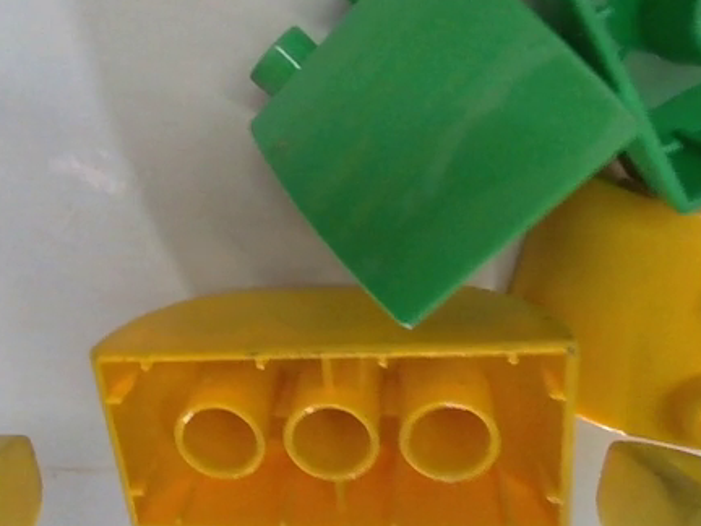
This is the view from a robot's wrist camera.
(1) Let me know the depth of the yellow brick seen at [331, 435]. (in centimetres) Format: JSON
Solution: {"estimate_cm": 9.1}
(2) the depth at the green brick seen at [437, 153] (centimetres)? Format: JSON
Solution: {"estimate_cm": 6.5}
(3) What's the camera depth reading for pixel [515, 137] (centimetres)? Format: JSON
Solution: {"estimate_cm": 6.3}
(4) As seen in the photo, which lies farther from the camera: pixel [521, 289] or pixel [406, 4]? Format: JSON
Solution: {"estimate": "pixel [521, 289]"}
